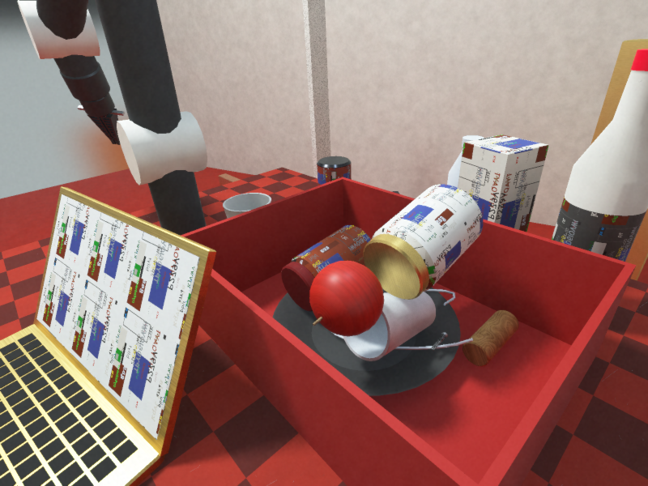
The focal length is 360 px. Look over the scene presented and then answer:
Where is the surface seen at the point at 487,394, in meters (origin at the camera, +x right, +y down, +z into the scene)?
(0.165, 0.153, 0.366)

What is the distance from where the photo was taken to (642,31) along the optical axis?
6.394 feet

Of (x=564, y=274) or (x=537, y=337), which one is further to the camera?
(x=537, y=337)

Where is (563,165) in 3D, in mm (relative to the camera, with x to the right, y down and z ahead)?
(1595, -515, 2411)

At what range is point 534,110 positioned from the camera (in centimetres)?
236.1

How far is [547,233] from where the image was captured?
8.232 feet

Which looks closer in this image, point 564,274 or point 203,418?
point 203,418

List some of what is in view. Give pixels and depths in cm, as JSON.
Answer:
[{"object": "jar", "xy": [424, 240], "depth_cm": 34.8}, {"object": "cup", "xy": [398, 325], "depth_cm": 36.2}, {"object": "bottle", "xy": [611, 177], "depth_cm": 36.4}, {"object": "cylinder", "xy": [491, 338], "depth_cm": 39.4}]

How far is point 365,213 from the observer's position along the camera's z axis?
0.593m

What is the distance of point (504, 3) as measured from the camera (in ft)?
7.224

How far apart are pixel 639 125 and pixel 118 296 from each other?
1.788ft

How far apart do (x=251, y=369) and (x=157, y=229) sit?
6.76 inches

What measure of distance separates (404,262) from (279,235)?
0.254 meters

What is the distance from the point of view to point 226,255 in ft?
1.634

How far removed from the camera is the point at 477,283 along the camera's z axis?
0.481 meters

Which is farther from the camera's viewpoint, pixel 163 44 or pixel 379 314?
pixel 163 44

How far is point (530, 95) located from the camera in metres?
2.338

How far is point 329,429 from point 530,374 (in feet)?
0.779
